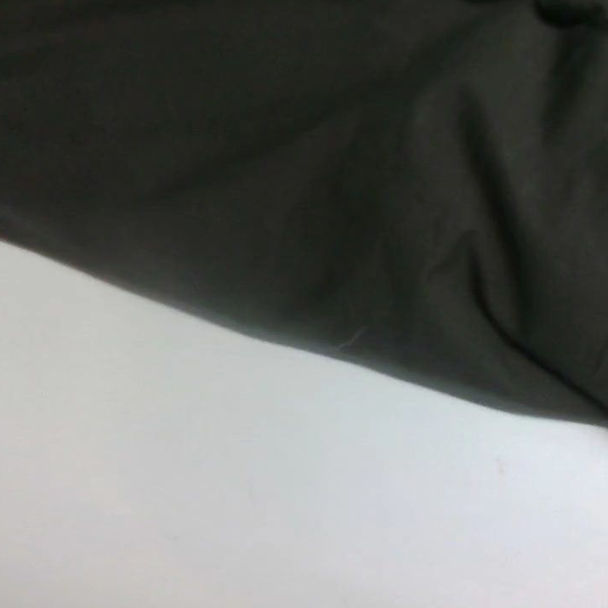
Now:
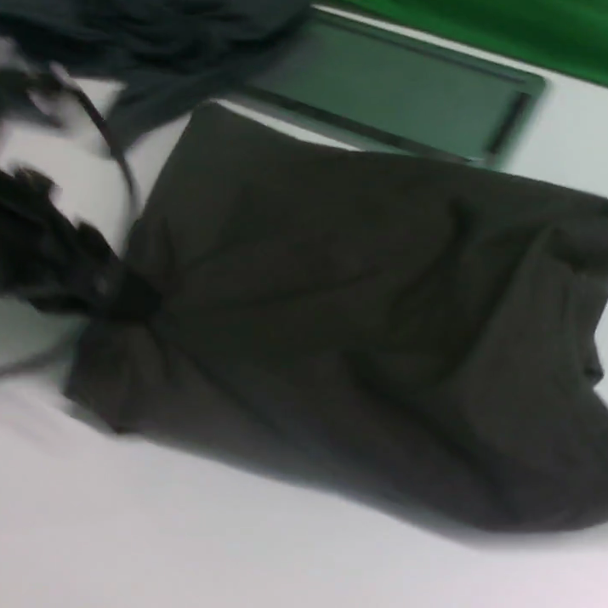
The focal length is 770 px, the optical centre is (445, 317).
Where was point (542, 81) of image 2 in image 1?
out of view
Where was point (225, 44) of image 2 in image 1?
out of view
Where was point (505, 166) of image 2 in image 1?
out of view
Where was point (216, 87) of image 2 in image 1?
out of view
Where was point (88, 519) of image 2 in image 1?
out of view
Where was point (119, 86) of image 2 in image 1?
out of view
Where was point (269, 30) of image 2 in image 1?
out of view
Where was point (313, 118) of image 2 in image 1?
out of view
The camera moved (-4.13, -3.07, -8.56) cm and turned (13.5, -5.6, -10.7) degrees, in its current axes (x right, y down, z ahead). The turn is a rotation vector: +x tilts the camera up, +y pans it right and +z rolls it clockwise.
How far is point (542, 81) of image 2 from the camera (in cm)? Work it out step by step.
Same point in image 1: out of view, so can't triangulate
Depth ≈ 59.3 cm
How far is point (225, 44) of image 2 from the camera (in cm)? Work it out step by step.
Same point in image 1: out of view, so can't triangulate
Depth ≈ 59.8 cm
